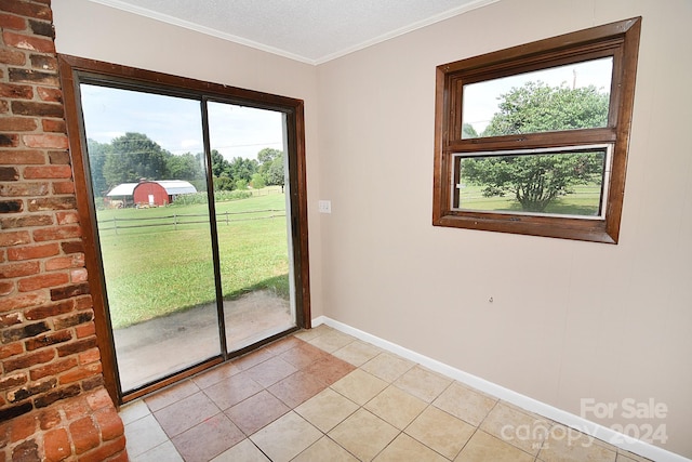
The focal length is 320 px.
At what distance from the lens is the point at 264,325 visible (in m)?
3.10

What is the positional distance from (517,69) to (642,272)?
1358mm

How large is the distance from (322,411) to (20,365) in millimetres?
1565

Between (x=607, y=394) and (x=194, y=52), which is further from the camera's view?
(x=194, y=52)

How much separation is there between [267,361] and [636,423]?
2444 mm

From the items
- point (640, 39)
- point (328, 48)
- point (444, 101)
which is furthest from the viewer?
point (328, 48)

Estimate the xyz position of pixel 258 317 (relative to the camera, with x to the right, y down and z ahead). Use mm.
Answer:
(-841, 836, 3100)

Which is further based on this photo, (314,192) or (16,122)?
(314,192)

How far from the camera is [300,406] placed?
2168 millimetres

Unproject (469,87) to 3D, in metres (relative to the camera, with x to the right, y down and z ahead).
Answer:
(0.86, -1.00, 2.22)

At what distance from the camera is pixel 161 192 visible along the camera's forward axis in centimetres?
228

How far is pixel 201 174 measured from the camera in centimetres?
244

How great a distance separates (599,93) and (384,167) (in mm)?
1418

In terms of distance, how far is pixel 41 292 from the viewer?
1.35m

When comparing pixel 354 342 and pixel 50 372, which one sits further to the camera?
pixel 354 342

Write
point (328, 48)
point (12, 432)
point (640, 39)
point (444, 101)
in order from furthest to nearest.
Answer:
point (328, 48) → point (444, 101) → point (640, 39) → point (12, 432)

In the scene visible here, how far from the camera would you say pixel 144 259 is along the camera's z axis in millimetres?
2256

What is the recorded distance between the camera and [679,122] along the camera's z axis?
151cm

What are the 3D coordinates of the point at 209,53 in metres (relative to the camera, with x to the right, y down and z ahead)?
(-1.00, -1.30, 2.35)

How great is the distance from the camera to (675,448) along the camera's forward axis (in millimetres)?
1673

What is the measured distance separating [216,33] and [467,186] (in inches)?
84.5

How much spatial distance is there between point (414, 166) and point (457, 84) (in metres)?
0.62

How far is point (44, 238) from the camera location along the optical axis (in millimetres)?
1352
